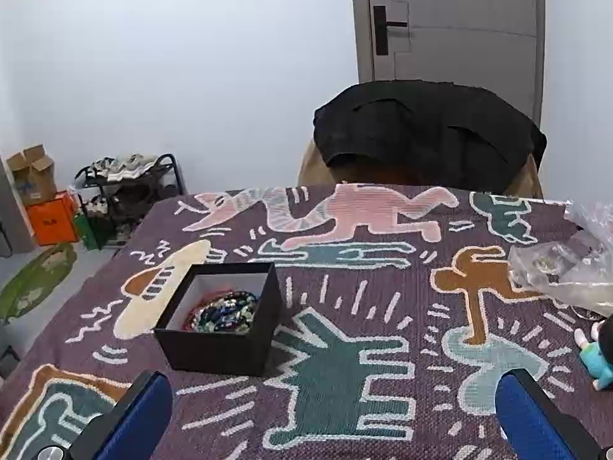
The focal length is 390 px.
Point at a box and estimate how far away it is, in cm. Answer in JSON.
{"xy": [222, 353], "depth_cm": 35.2}
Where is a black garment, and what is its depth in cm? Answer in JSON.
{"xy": [450, 134], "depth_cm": 73.4}
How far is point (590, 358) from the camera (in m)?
0.32
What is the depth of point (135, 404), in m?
0.09
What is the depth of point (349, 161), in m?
0.80
